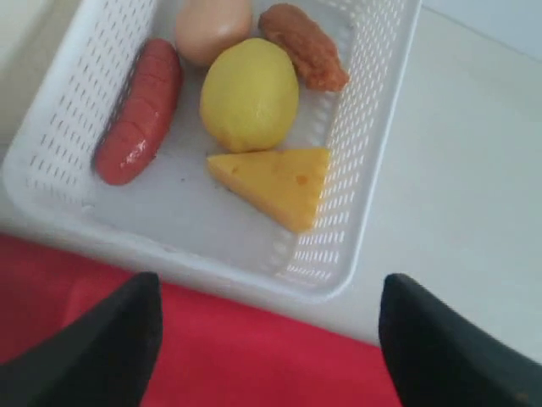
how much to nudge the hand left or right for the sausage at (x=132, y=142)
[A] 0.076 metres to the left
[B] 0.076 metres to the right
A
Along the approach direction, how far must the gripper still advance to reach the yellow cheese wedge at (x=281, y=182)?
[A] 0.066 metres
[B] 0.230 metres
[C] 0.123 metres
C
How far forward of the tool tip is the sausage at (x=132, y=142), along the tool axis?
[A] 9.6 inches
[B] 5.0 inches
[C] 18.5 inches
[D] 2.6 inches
B
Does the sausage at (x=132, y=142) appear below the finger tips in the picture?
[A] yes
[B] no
B
